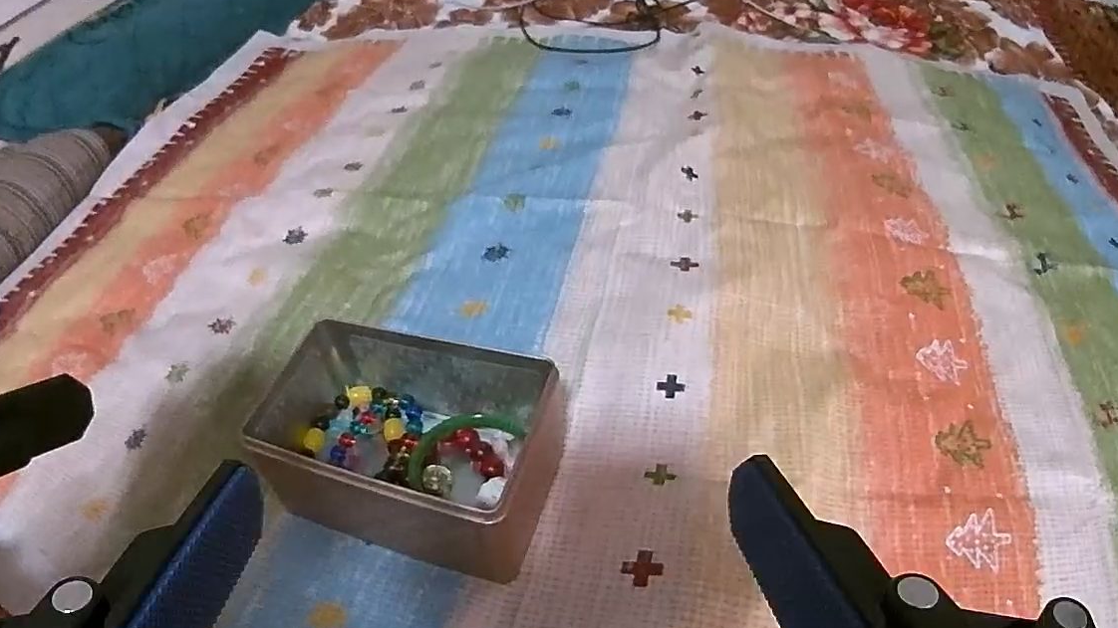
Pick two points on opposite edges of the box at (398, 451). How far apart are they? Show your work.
Physical size ≈ 11.0 cm
Edges: (370, 541), (435, 339)
Apparent size = √((435 − 370)² + (541 − 339)²) = 212 px
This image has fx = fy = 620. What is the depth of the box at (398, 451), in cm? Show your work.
Depth = focal length × physical size / apparent size = 620 × 11.0 / 212 = 32.2 cm
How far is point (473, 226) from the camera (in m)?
0.49
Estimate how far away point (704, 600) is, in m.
0.25
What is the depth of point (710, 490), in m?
0.29
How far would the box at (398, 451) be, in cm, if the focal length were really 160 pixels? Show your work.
Depth = focal length × physical size / apparent size = 160 × 11.0 / 212 = 8.3 cm
